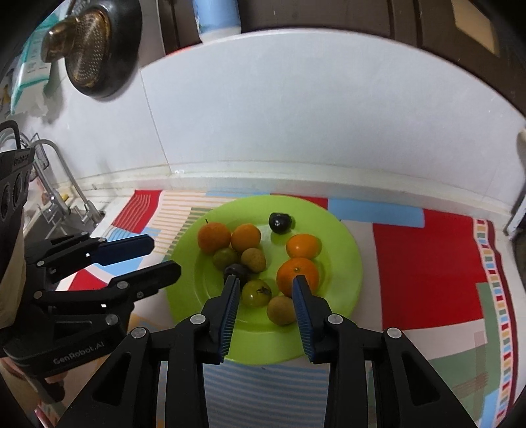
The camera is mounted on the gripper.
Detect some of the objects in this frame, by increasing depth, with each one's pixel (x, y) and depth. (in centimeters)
green plate: [256, 340], 16.1 cm
brown round fruit: [280, 310], 16.7 cm
green tomato: [255, 293], 18.0 cm
orange fruit: [285, 274], 18.5 cm
dark purple fruit: [241, 272], 19.8 cm
orange fruit: [306, 246], 21.0 cm
brown round fruit: [254, 259], 21.1 cm
orange fruit: [212, 237], 22.1 cm
orange fruit: [245, 236], 22.6 cm
dark purple fruit: [280, 223], 24.5 cm

